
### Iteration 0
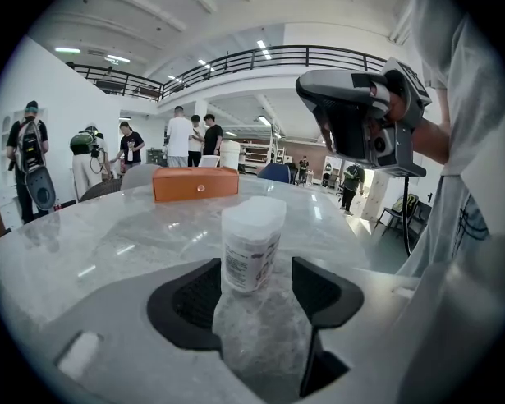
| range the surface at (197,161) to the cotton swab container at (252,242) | 326 centimetres |
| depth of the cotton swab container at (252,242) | 9 centimetres |
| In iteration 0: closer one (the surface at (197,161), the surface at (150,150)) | the surface at (197,161) |

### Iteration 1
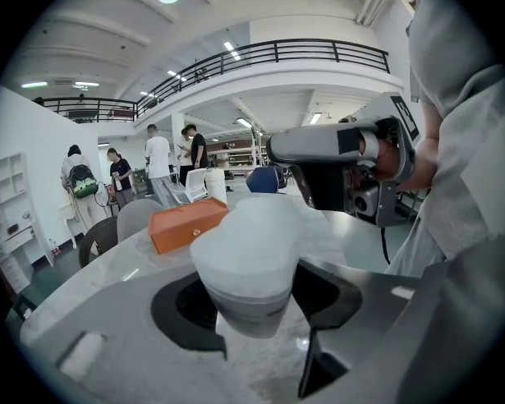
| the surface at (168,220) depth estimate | 33 centimetres |
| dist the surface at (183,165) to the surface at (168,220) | 283 centimetres |
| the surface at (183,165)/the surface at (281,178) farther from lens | the surface at (281,178) |

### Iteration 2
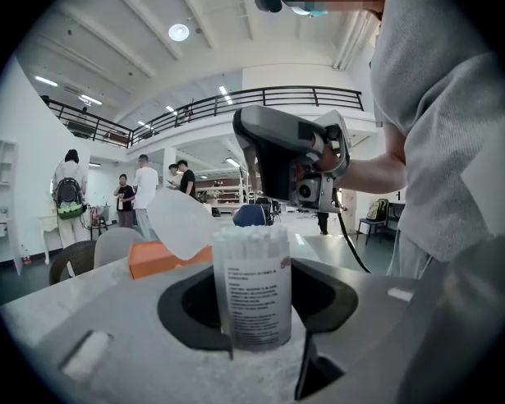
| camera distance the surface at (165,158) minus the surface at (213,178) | -280 centimetres |
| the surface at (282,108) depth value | 219 centimetres |
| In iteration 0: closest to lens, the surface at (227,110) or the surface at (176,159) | the surface at (176,159) |

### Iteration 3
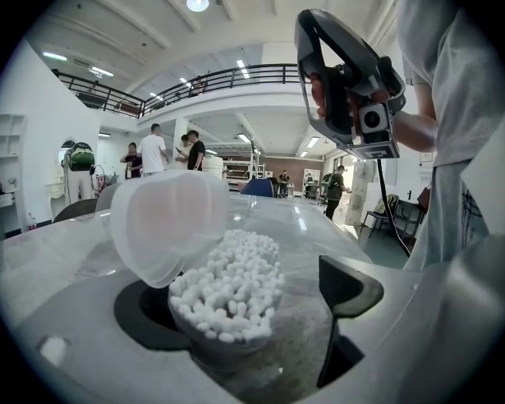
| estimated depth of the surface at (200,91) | 257 centimetres |
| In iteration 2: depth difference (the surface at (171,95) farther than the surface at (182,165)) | 168 centimetres |
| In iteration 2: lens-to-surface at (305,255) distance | 40 centimetres |
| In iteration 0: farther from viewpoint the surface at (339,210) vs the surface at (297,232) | the surface at (339,210) |
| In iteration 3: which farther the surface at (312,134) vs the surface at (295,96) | the surface at (312,134) |
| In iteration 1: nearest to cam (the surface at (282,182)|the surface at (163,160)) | the surface at (163,160) |
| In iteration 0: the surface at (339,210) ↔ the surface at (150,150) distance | 664 centimetres |
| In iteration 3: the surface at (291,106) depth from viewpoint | 201 centimetres |
